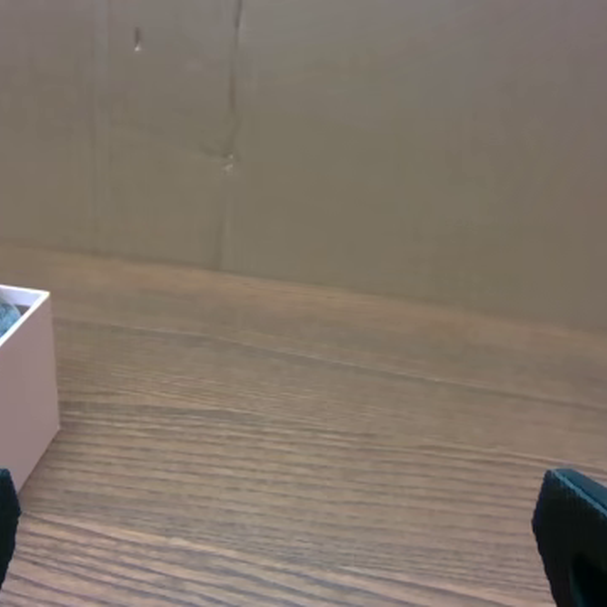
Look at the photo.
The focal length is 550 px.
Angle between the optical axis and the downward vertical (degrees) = 64
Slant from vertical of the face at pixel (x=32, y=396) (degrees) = 0
